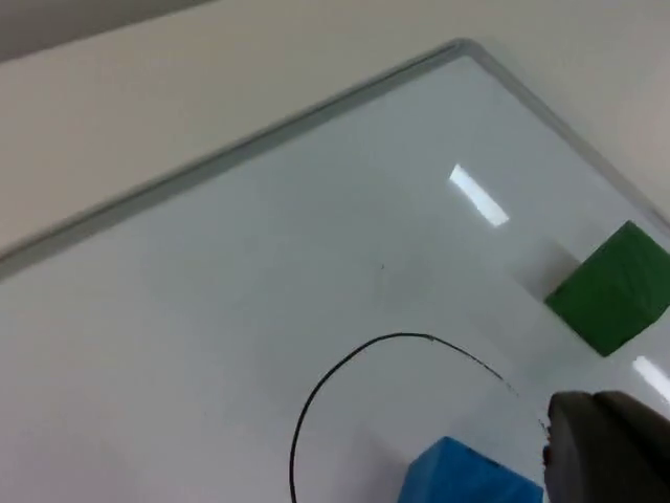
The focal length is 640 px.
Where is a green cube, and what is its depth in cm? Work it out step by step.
Position in the image: (618, 292)
Edge pixels: (588, 259), (651, 324)
Size in the image = sqrt((651 - 588)^2 + (324 - 259)^2) = 91 px
Actual size ≈ 4.8 cm
Distance = focal length * actual size / size in the image = 640 * 4.8 / 91 = 33.8 cm
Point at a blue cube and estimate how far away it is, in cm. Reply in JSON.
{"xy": [450, 474], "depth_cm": 27.4}
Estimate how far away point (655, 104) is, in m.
0.54
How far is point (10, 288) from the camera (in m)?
0.33
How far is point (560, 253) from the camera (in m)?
0.42
